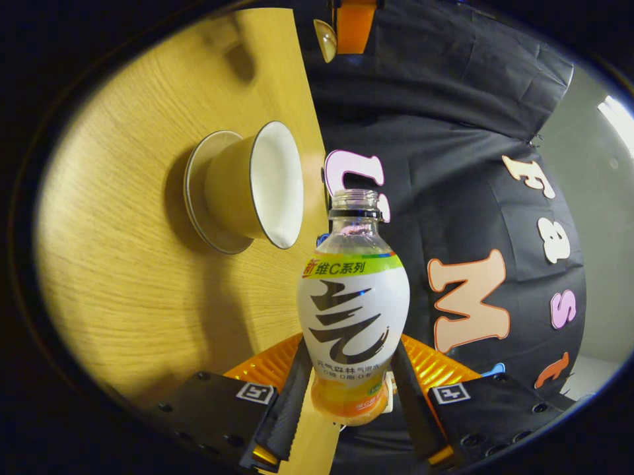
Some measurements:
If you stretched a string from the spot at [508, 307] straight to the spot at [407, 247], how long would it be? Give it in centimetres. 50.2
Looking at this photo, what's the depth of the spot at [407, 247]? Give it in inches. 28.7
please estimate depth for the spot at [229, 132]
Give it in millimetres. 116
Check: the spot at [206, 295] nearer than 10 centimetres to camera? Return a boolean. false
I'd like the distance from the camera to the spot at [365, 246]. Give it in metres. 0.107
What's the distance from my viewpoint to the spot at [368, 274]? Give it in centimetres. 9.7
